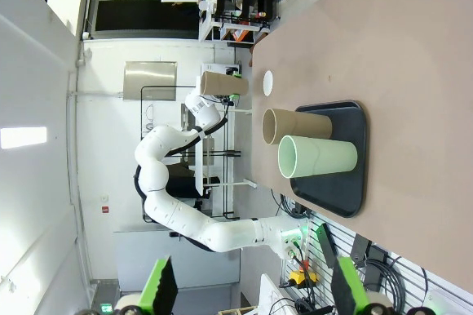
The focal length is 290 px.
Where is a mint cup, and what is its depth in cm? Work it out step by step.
Pixel: (303, 156)
Edges: (318, 139), (318, 174)
Apparent size = 174 − 139 = 35 px
Physical size ≈ 7.2 cm
Depth = focal length × physical size ÷ apparent size = 290 × 7.2 ÷ 35 = 59.7 cm
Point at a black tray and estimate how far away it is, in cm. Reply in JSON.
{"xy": [338, 192], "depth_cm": 68.0}
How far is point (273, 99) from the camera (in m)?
1.030
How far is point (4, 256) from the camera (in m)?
1.949
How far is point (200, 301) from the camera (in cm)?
457.9
